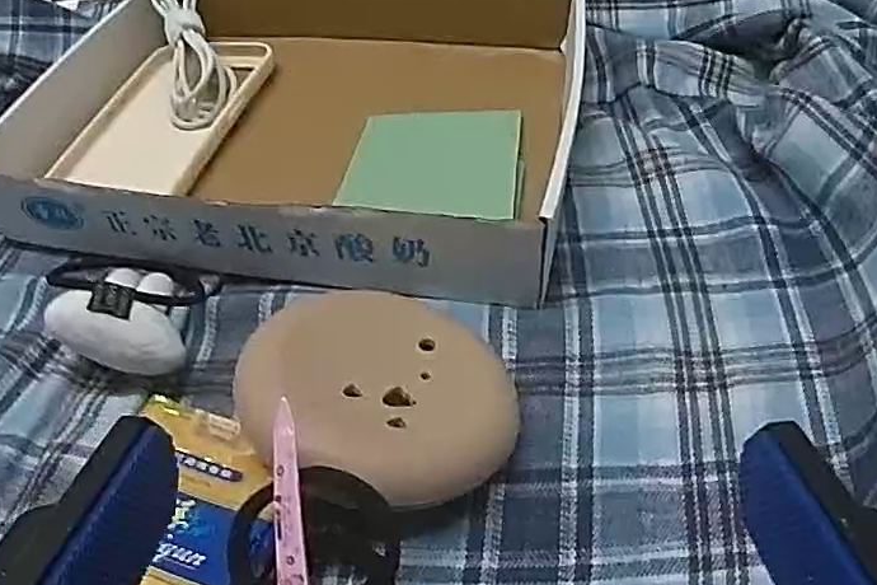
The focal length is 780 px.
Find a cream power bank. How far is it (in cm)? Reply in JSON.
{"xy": [163, 129], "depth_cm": 35.6}
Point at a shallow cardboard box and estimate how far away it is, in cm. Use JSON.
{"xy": [265, 243], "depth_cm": 26.6}
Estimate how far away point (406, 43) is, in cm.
40.7
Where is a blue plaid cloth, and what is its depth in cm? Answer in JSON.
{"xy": [709, 256], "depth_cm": 28.0}
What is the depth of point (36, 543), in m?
0.075
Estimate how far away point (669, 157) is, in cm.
31.6
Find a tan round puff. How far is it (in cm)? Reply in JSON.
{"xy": [379, 396], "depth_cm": 21.2}
